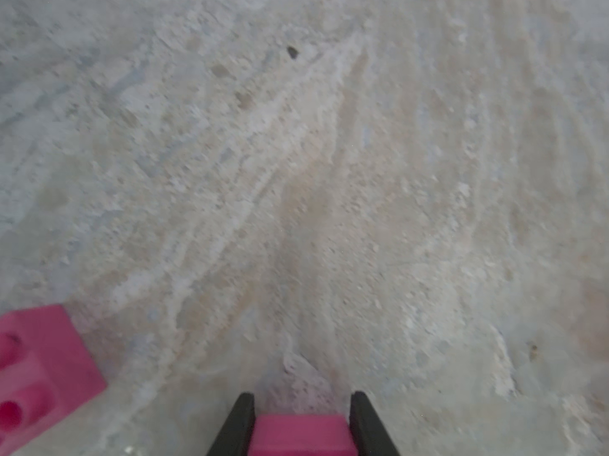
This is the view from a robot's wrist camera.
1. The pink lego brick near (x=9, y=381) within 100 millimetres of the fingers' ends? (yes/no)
Yes
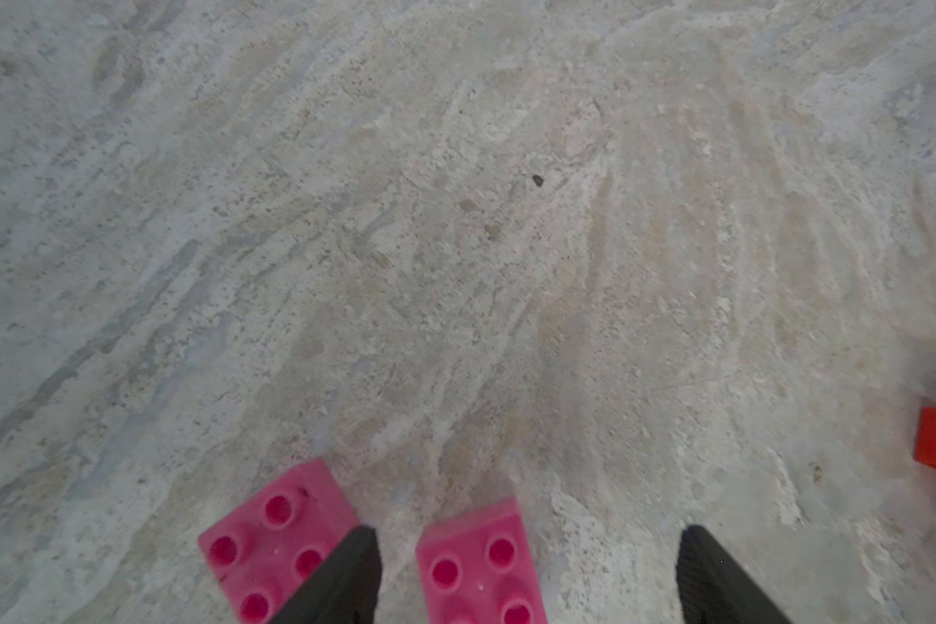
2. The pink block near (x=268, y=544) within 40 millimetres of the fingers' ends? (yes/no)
No
